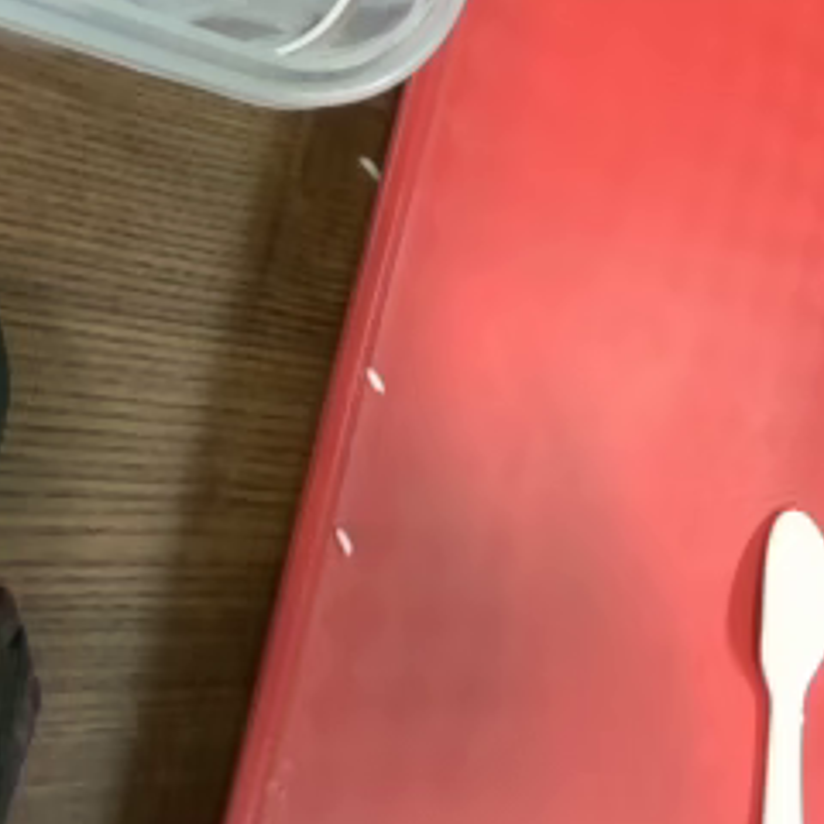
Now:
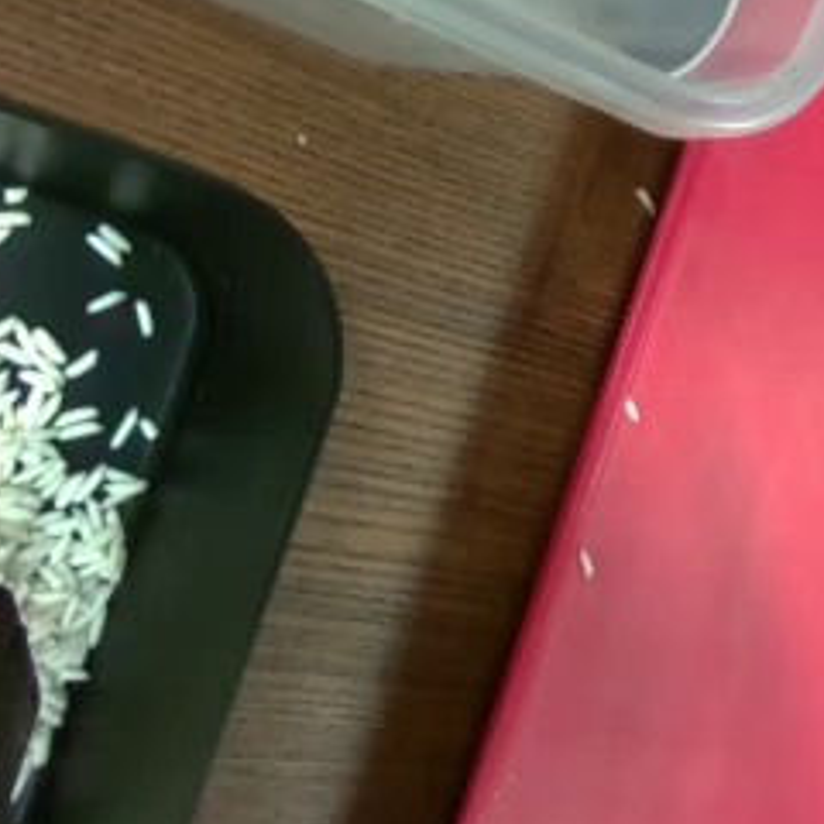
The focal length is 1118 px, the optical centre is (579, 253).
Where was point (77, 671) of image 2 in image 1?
out of view
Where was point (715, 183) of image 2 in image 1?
[440, 142]
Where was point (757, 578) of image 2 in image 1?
[528, 533]
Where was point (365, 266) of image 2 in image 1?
[63, 262]
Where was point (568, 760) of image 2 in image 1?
[347, 739]
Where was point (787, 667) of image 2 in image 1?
[569, 616]
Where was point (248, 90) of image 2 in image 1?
out of view
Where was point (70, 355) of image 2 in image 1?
out of view
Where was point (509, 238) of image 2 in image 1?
[224, 220]
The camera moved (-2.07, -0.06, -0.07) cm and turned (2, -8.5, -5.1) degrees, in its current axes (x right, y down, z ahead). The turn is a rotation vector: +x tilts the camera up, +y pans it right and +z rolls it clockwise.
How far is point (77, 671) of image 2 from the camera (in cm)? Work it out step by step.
In image 1: out of view, so can't triangulate
Estimated depth: about 17.7 cm
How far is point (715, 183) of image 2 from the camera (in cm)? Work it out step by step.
In image 1: (440, 142)
Lens distortion: small
Without the rotation = (440, 142) rotated by (-2, 8.5, 5.1) degrees = (615, 177)
Parallax in x = 615 - 715 = -100 px
Pixels from centre = 615 - 579 = 36 px
Depth = (focal length * move right - pixels from centre * move ahead) / parallax = (1118 * (-2.07) - 36 * (-0.07)) / (-100) = (-2314.26 - (-2.52)) / (-100) = -2311.74 / (-100) = 23.1 cm
